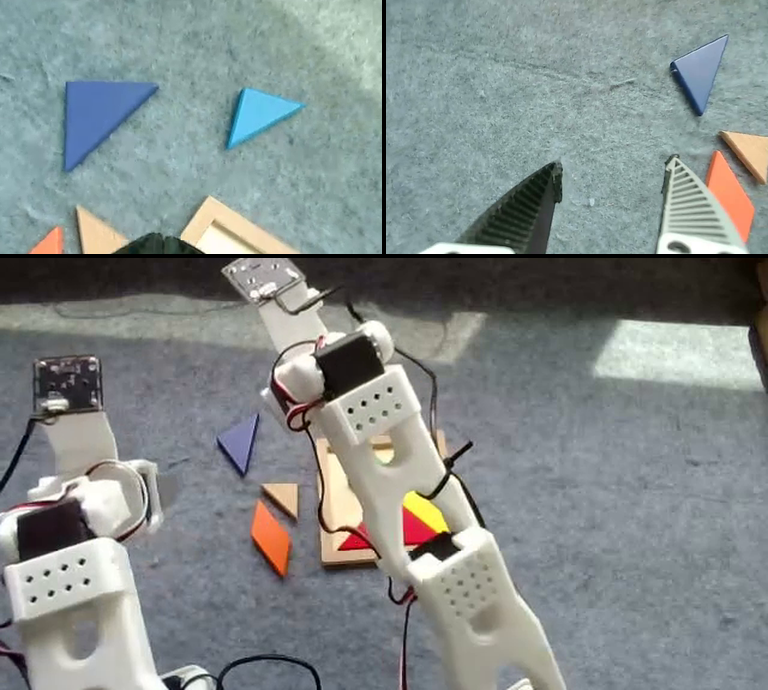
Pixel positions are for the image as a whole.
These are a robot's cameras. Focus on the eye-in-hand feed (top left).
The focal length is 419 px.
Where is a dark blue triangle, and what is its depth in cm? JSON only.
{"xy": [99, 114], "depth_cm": 21.4}
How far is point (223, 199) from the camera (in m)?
0.225
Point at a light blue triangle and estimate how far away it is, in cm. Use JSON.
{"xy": [257, 114], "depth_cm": 21.7}
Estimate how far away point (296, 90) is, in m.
0.229
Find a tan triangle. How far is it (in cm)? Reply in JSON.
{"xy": [98, 235], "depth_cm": 21.3}
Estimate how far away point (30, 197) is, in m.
0.221
